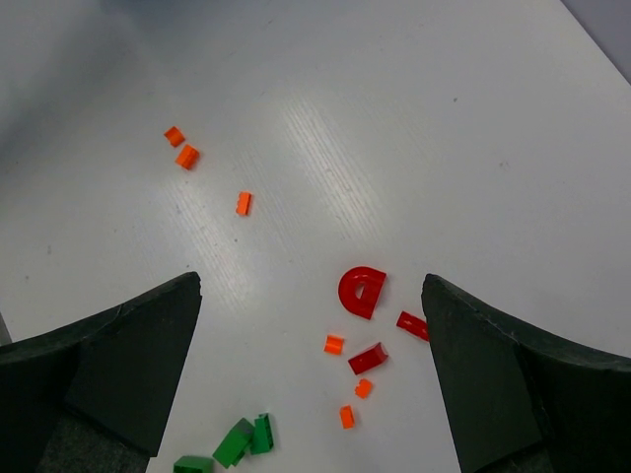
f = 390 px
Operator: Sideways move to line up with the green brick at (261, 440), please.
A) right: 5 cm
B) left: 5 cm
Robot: B) left: 5 cm
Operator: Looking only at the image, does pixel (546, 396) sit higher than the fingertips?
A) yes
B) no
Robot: B) no
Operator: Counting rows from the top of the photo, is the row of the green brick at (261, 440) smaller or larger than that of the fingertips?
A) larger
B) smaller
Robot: A) larger
